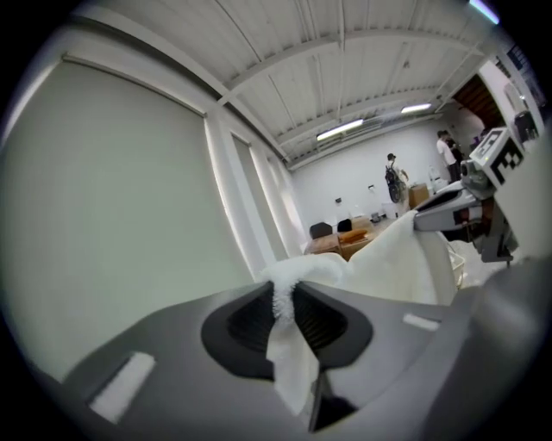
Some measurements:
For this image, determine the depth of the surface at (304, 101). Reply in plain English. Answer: The camera is separated from the surface at (304, 101) by 181.4 cm.
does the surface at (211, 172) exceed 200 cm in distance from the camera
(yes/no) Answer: no
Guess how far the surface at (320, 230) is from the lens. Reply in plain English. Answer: The distance from the camera to the surface at (320, 230) is 227.0 cm.
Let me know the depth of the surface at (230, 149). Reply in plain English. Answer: The distance from the camera to the surface at (230, 149) is 117.4 cm.
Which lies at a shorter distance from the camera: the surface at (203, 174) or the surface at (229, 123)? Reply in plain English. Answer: For the surface at (203, 174) versus the surface at (229, 123), closer to the camera is the surface at (203, 174).
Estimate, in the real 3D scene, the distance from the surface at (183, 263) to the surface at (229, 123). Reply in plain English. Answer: Going straight from the surface at (183, 263) to the surface at (229, 123) covers 178.8 cm.
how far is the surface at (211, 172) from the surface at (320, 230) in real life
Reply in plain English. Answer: The direct distance between the surface at (320, 230) and the surface at (211, 172) works out to 192.2 cm.
